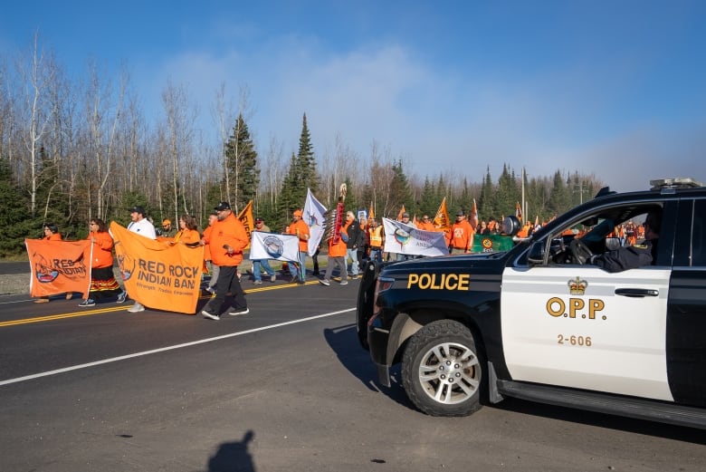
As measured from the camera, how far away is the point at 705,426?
3.83 meters

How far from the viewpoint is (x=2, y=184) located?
30.0m

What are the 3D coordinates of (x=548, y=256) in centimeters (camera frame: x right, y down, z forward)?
(157, 17, 464)

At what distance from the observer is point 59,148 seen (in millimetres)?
42656

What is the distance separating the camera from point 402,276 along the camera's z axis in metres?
5.19

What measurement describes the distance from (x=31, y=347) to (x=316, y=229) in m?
10.5

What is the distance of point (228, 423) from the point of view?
4742mm

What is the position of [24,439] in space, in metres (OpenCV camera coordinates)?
(-2.48, 1.54, 4.39)

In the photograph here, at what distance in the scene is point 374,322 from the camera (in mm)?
5340

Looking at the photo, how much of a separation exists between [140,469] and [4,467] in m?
0.91

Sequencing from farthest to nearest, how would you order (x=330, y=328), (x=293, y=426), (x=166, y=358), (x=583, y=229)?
1. (x=330, y=328)
2. (x=166, y=358)
3. (x=583, y=229)
4. (x=293, y=426)

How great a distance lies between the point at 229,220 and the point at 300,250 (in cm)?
649

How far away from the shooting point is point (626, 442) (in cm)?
434

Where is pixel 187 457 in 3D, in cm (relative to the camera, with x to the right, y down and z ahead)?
(-116, 155, 406)

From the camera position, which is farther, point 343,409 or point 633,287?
point 343,409

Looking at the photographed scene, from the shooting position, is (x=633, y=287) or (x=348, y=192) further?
(x=348, y=192)

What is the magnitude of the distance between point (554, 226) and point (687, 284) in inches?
41.6

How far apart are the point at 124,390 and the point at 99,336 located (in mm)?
3187

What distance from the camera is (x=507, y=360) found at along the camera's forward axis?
15.0ft

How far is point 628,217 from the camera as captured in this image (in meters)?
5.15

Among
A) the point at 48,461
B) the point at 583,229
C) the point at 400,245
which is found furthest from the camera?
the point at 400,245

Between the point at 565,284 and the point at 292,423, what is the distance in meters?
2.42

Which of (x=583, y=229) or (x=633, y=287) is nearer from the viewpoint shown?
(x=633, y=287)
